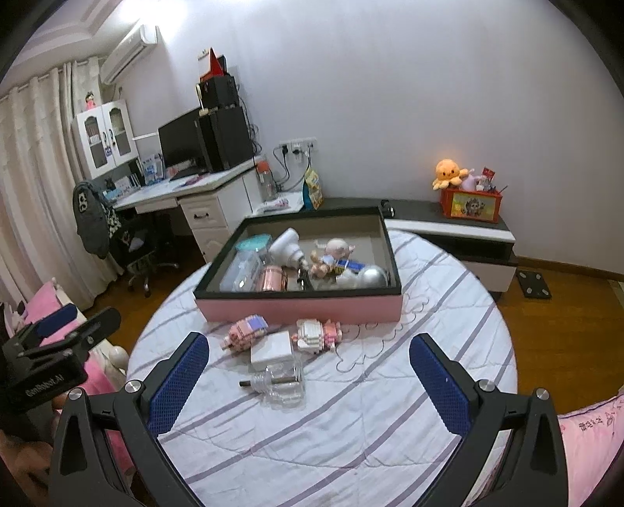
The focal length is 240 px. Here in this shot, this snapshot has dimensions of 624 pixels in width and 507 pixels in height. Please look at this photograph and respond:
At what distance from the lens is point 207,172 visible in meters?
1.327

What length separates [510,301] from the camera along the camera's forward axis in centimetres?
101.6

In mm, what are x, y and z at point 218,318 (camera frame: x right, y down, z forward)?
(-132, 76, 335)

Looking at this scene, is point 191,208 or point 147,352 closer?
point 147,352

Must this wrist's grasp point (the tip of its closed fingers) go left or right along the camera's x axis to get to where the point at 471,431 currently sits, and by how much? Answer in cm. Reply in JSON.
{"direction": "right", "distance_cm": 4.4}

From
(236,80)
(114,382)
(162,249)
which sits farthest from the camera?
(162,249)

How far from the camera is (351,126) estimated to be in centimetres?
117.0

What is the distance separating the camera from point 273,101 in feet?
3.953

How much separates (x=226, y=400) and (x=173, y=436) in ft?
0.273

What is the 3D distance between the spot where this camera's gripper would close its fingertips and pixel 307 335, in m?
0.147

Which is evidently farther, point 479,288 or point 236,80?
point 236,80

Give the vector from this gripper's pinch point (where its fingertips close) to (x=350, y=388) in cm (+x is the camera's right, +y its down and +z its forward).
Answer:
(4.5, 9.2, 10.0)

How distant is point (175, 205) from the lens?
122.7cm

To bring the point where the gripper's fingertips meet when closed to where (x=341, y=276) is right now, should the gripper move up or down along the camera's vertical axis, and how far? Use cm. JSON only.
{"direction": "up", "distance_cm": 2.5}

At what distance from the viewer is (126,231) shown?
1.428m

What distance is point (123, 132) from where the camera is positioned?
1.555 m

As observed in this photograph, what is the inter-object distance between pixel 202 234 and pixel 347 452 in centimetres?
135.4

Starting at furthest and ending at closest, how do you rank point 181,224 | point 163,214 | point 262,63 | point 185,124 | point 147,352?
point 181,224 → point 163,214 → point 185,124 → point 262,63 → point 147,352

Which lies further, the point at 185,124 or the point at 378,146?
the point at 185,124

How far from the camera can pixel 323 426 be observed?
0.199 meters

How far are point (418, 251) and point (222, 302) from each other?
0.329 metres

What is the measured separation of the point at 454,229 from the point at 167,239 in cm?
198.4

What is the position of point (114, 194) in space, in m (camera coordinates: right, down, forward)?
(-1.840, -0.695, 1.661)

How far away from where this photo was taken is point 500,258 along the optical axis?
0.926 meters

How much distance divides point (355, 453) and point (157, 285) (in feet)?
6.661

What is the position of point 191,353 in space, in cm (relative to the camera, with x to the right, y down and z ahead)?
(-4.9, 3.6, 8.9)

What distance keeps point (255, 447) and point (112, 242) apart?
1833 millimetres
